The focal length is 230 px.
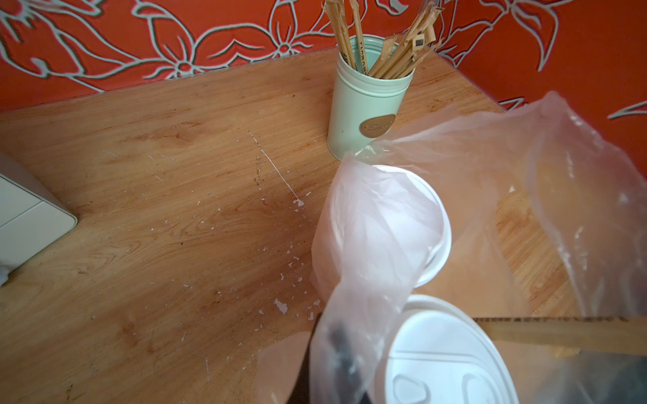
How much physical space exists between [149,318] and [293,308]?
163mm

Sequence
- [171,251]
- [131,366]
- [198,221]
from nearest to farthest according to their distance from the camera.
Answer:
[131,366]
[171,251]
[198,221]

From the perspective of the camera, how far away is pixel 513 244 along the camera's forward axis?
0.363 m

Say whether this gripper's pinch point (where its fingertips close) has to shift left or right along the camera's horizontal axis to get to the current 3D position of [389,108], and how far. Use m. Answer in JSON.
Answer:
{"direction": "right", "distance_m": 0.085}

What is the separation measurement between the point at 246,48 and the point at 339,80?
1.028 ft

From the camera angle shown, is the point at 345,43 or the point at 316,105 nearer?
the point at 345,43

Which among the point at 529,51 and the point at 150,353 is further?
the point at 529,51

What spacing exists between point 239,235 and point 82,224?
205 mm

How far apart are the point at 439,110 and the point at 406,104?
0.076 m

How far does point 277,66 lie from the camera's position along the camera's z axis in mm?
531

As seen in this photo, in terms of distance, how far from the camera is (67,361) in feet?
0.771

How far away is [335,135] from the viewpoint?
379 mm

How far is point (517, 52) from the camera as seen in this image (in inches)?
21.01

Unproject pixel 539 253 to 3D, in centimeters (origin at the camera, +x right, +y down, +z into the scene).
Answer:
(33.8, 8.7, 36.1)

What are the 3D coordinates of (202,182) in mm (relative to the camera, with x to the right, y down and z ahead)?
(-196, -19, 356)

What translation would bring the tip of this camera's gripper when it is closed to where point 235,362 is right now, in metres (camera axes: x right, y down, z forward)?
(-0.102, 0.122, 0.155)

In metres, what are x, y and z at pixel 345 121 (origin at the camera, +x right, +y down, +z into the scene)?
(0.027, -0.105, 0.341)

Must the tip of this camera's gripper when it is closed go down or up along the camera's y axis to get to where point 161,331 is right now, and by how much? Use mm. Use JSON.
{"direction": "down", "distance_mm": 94}

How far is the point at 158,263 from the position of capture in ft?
0.953

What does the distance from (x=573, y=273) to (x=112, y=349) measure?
2.045ft

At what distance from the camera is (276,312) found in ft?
0.916

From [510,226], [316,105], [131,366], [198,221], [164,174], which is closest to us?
[131,366]

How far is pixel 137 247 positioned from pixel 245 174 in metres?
0.168

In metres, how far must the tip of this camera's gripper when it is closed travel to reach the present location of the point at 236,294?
0.230

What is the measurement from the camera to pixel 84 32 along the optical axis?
0.365 meters

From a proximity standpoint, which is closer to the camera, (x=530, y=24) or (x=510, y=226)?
(x=510, y=226)

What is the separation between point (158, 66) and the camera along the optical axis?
444 millimetres
